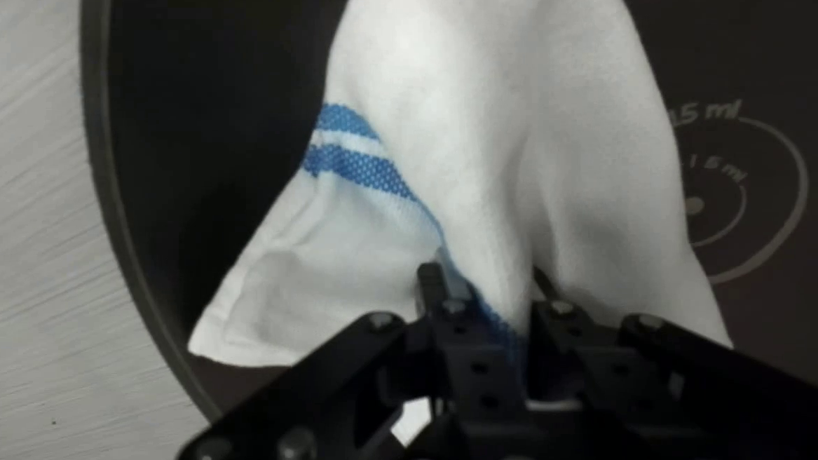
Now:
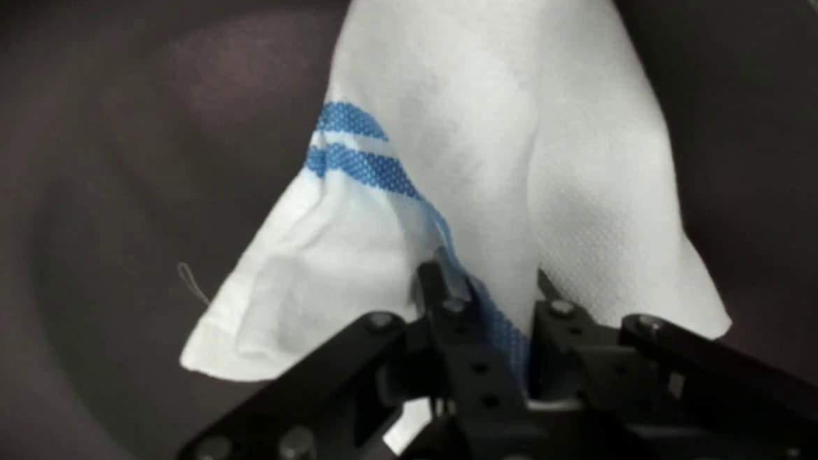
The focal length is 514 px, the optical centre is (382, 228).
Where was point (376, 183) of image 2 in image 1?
moved
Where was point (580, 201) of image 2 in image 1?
moved
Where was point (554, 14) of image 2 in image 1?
moved
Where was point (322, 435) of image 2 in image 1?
on the gripper
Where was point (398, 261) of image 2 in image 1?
moved
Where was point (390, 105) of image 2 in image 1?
moved
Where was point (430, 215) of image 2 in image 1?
moved
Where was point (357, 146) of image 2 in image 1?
moved
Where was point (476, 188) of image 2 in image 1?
moved
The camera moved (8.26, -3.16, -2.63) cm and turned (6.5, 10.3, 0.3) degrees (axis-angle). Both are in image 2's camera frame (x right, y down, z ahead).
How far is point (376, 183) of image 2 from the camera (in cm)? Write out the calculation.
In image 1: it moved, so can't triangulate
Depth: about 14.7 cm
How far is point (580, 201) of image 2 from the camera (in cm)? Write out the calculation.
In image 1: it moved, so can't triangulate
Depth: about 13.1 cm
